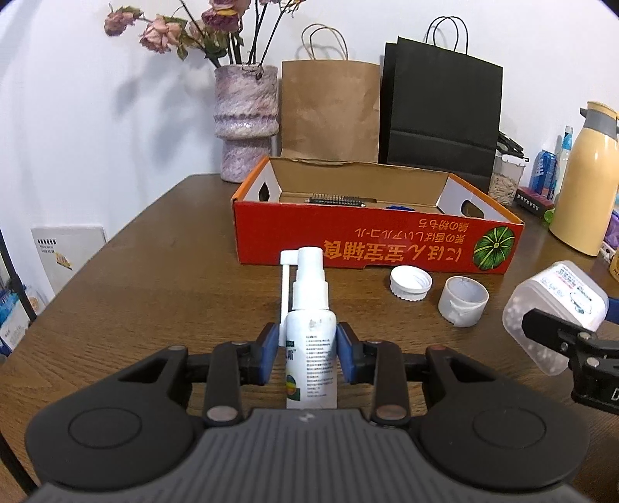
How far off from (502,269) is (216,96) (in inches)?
22.00

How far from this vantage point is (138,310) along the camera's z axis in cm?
22.3

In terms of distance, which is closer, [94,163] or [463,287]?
[463,287]

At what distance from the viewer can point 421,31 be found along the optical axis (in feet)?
1.539

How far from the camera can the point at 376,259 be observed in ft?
0.955

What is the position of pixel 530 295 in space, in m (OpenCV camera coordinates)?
(0.136, 0.023, 0.136)

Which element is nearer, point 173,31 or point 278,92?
point 173,31

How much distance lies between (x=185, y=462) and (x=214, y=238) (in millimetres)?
325

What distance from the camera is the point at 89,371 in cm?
15.8

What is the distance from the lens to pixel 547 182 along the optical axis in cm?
58.0

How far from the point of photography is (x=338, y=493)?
36 mm

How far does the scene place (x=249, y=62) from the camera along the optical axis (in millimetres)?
430

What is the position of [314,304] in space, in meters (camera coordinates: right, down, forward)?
(0.003, 0.024, 0.145)

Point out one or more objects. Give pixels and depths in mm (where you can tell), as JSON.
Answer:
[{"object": "yellow thermos", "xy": [588, 178]}, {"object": "red cardboard box", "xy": [371, 243], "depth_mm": 280}, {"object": "wooden table", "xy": [154, 279], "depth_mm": 265}, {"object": "flower vase", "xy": [245, 120], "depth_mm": 481}, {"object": "brown bag", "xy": [329, 112], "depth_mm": 526}, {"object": "white spray bottle", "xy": [309, 309], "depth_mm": 142}]

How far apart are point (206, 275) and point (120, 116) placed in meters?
0.617

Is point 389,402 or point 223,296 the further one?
point 223,296

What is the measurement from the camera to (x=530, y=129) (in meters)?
0.562

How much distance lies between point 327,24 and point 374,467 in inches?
27.60
